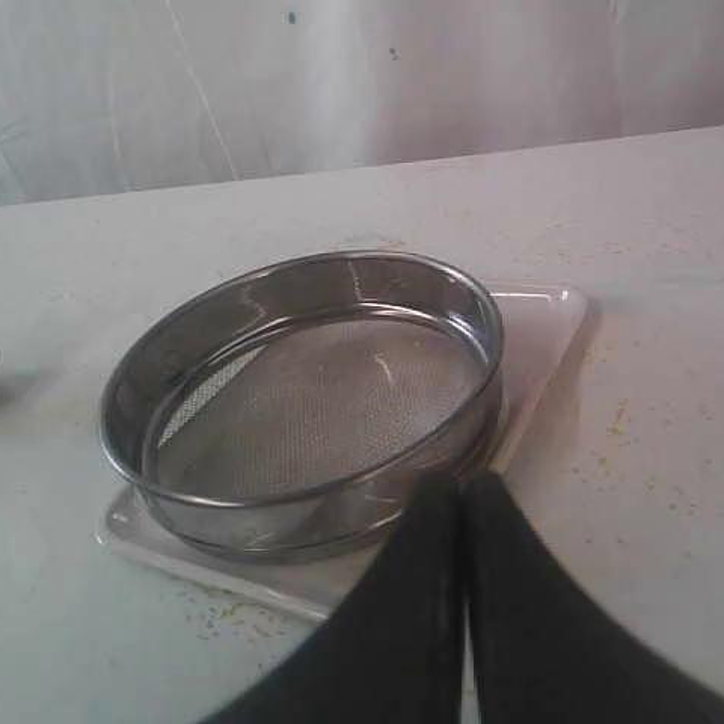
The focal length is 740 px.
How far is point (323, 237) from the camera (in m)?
0.631
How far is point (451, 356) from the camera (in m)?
0.439
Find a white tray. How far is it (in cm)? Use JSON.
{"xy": [542, 312], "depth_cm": 46.7}
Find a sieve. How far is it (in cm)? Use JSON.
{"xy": [276, 418], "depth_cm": 42.4}
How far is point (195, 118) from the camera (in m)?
0.853
